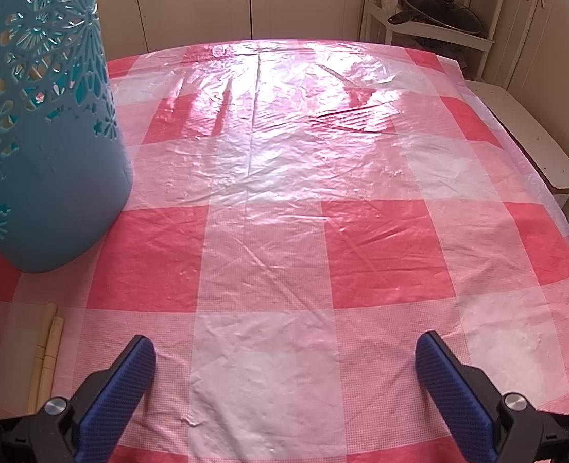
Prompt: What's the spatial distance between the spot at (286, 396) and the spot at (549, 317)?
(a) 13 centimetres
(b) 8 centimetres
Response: (a)

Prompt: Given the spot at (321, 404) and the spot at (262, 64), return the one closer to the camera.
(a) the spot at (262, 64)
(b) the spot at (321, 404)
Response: (b)

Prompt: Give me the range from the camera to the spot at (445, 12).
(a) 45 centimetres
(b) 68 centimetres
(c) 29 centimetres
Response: (b)

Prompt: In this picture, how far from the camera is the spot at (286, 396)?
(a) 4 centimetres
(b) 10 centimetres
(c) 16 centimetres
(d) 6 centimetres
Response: (b)

